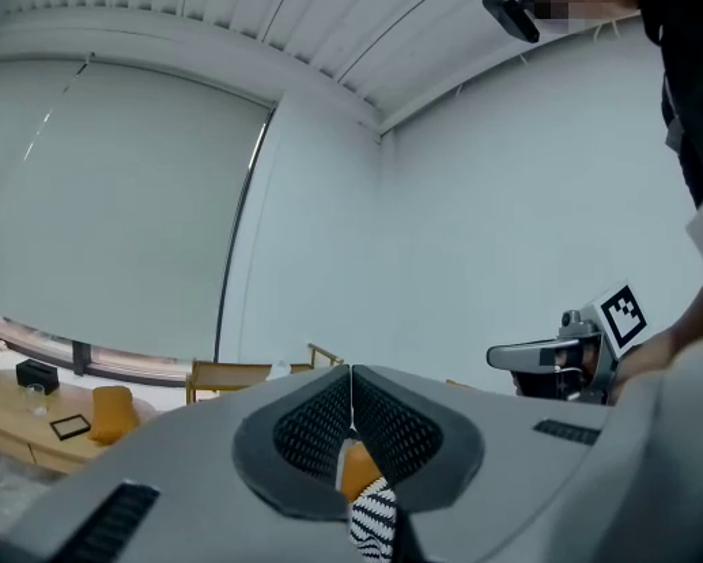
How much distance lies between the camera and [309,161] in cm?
128.9

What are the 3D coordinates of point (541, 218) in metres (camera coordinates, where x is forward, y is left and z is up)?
(0.792, -0.974, 0.304)

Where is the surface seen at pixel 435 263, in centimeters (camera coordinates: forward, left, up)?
(126.1, -54.3, 11.4)

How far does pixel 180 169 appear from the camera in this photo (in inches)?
35.67

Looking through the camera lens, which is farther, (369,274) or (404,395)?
(369,274)

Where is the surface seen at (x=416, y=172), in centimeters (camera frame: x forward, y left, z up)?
(143.7, -51.6, 85.6)

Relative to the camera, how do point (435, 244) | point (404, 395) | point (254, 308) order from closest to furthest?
point (404, 395) → point (254, 308) → point (435, 244)

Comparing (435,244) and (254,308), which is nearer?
(254,308)

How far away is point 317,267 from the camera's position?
1335 mm

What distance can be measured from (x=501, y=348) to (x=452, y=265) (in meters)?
1.089

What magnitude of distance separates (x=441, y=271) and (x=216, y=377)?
1344 mm

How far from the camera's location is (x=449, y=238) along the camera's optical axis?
120.3 cm

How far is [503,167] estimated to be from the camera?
941 millimetres

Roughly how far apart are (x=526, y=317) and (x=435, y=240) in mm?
711

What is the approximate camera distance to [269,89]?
3.629 ft

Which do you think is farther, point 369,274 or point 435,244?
point 369,274

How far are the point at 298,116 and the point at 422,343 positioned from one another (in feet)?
6.011

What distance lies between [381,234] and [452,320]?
858mm

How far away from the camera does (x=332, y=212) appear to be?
4.610ft

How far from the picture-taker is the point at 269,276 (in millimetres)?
1148

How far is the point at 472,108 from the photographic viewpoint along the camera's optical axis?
3.522ft

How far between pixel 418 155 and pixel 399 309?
122.8 cm

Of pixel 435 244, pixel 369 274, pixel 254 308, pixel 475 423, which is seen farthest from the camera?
pixel 369 274
